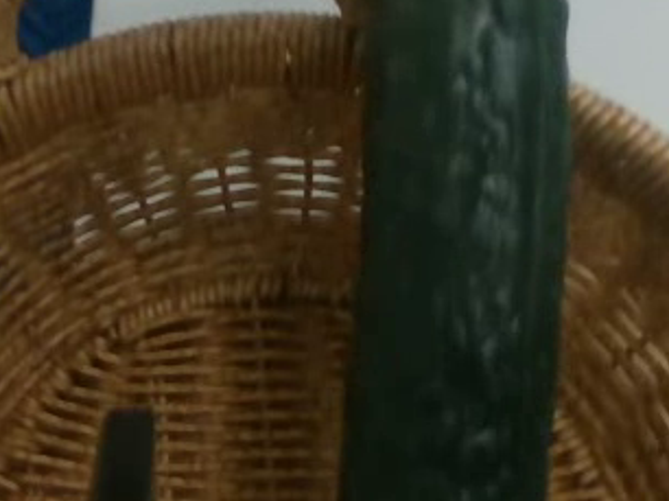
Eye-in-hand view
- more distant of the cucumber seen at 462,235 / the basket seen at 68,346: The basket
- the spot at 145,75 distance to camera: 306 millimeters
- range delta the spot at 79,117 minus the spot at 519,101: 70 millimeters
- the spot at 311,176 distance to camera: 334 millimeters
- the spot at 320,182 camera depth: 335 millimeters
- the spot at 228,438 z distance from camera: 343 millimeters
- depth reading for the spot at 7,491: 347 millimeters
